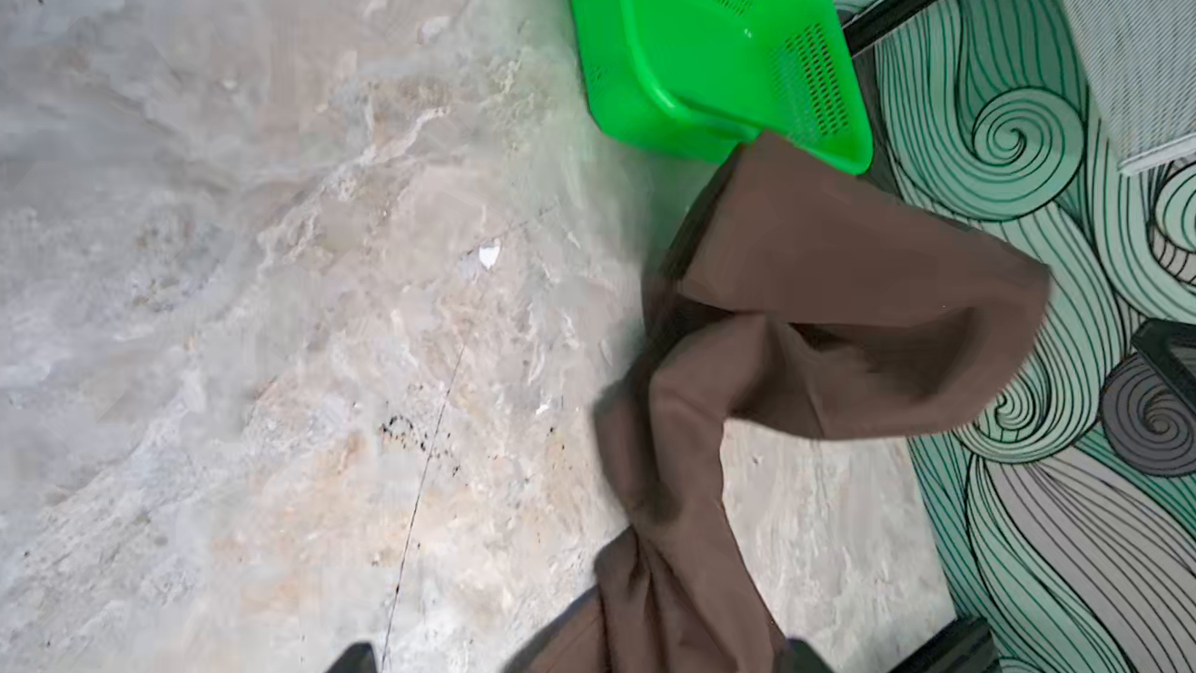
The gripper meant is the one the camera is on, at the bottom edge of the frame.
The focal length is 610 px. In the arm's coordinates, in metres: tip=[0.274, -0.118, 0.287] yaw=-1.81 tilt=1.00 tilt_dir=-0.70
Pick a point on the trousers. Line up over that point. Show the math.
Trousers: pixel (669, 622)
Where the gripper would land: (247, 617)
Error right in the image: about 0.253 m
Error up in the image: about -0.009 m
Image right, in the arm's axes = (cos(yaw), sin(yaw)) = (cos(-1.81), sin(-1.81)) = (-0.237, -0.972)
Image up, in the arm's axes = (-sin(yaw), cos(yaw)) = (0.972, -0.237)
Move = error right * image right + error up * image up = 0.253 * (-0.237, -0.972) + (-0.009) * (0.972, -0.237) = (-0.069, -0.244) m
Target = tip + move = (0.274, -0.118) + (-0.069, -0.244) = (0.205, -0.362) m
Distance to move = sqrt((-0.069)^2 + (-0.244)^2) = 0.254 m
Lined up already (within 0.02 m)? 0.254 >= 0.02, so no
